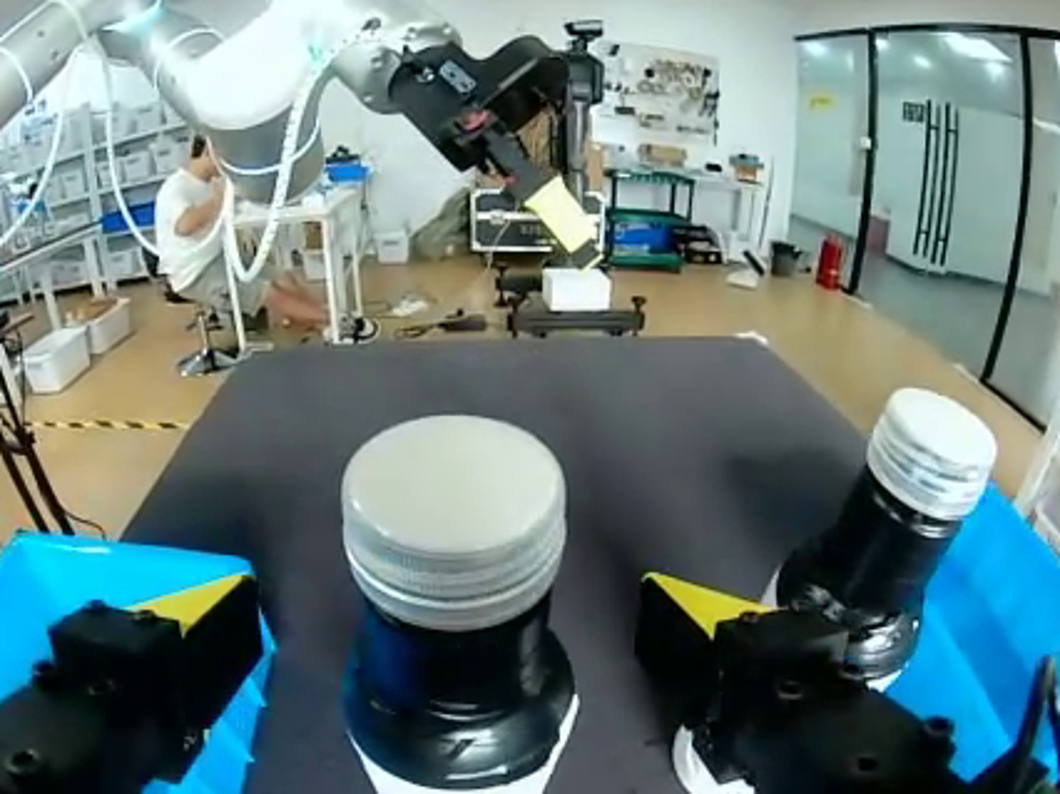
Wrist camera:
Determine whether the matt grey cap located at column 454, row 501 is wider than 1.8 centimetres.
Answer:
Yes.
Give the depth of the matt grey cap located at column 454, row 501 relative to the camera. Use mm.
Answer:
84 millimetres.
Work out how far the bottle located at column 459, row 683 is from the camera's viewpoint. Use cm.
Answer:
9.2 centimetres.
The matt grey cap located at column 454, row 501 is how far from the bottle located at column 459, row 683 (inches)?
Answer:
1.6 inches.
